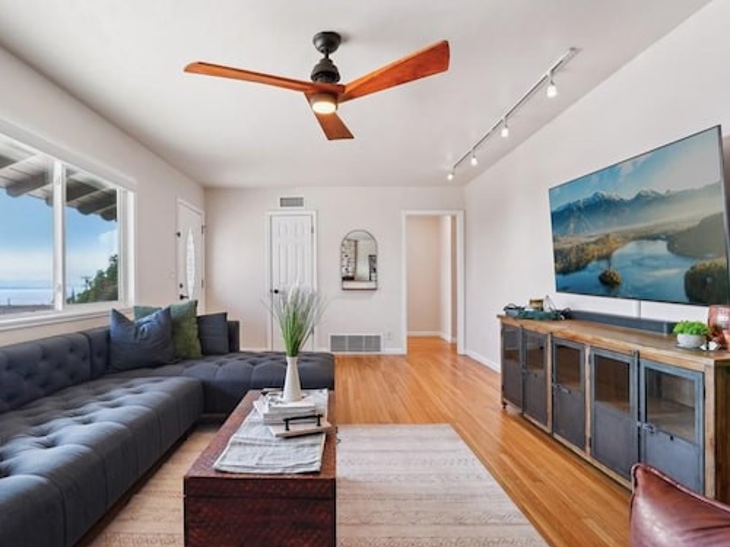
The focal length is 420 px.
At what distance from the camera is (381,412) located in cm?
358

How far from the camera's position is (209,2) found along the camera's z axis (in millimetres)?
1902

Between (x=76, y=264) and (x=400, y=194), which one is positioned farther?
(x=400, y=194)

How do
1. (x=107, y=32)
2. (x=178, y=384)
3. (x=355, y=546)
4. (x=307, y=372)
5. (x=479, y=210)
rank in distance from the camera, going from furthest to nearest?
(x=479, y=210) → (x=307, y=372) → (x=178, y=384) → (x=107, y=32) → (x=355, y=546)

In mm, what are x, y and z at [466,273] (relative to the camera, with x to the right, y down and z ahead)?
(1423, -9, 6139)

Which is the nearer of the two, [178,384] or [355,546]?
[355,546]

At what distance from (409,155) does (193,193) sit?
299cm

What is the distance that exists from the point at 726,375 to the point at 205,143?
13.4 ft

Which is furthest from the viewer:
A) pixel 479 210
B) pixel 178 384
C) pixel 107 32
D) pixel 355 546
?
pixel 479 210

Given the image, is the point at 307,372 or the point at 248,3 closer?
the point at 248,3

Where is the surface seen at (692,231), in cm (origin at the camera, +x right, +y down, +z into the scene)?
(162, -22, 223)

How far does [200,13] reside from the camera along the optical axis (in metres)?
1.98

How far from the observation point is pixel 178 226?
16.3ft

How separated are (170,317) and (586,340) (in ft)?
9.79

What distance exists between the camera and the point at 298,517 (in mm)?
1362

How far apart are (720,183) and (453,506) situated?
1971 mm

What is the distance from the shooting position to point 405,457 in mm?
2663

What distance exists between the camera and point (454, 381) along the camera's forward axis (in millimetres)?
4629

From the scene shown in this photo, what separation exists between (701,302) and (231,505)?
2.34 metres

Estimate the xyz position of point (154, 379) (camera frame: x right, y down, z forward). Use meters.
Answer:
(-1.42, 0.71, 2.68)

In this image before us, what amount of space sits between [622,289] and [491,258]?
8.31 feet

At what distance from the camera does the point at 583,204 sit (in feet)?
10.1

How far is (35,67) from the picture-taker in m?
2.39
